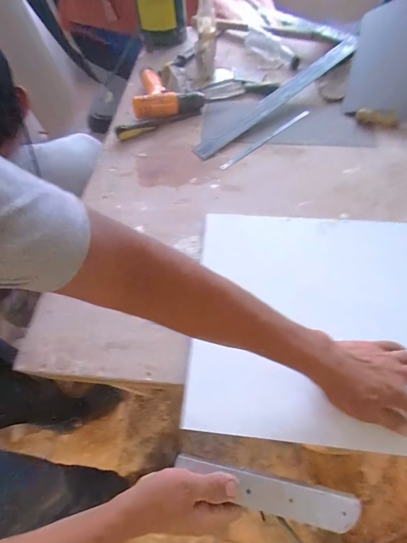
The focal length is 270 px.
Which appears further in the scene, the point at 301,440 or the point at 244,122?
the point at 244,122

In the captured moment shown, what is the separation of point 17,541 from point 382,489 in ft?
3.87

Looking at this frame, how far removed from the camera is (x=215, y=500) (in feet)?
1.01

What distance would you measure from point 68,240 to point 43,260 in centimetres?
2.2

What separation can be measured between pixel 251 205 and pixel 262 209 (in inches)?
0.98

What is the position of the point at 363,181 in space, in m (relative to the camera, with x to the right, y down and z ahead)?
(0.355, -0.200, 0.594)

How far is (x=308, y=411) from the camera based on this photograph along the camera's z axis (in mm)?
353

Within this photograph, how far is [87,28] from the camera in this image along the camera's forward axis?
1286mm

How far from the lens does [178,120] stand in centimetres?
71.8

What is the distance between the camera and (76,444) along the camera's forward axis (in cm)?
104.6

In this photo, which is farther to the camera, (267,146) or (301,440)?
(267,146)

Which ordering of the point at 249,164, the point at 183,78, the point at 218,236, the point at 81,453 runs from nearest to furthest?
the point at 218,236
the point at 249,164
the point at 183,78
the point at 81,453

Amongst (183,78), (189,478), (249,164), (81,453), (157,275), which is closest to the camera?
(157,275)

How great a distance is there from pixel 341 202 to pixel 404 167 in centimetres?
14.7

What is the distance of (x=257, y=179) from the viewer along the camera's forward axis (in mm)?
608

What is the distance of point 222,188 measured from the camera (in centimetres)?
59.5

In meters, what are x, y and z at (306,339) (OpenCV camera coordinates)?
(0.123, 0.082, 0.320)

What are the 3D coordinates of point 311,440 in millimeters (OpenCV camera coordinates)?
(140, 220, 347)

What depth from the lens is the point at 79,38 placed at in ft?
4.34

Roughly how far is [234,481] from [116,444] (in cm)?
94.1

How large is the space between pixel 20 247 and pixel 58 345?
331mm

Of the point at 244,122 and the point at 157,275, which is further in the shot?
the point at 244,122

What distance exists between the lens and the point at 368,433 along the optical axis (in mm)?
334
